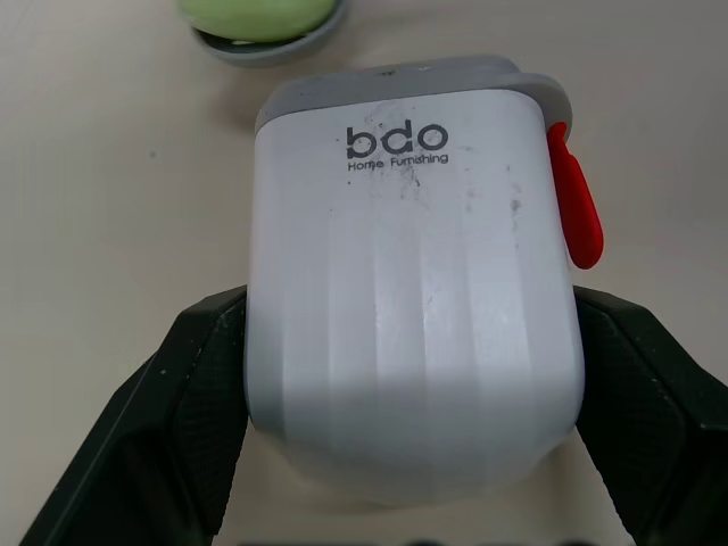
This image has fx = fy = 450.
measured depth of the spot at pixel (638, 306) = 0.075 m
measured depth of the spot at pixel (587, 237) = 0.095 m
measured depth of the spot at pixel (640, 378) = 0.064 m
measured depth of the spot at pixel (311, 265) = 0.077 m
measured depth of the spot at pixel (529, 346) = 0.069 m
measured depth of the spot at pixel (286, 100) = 0.093 m
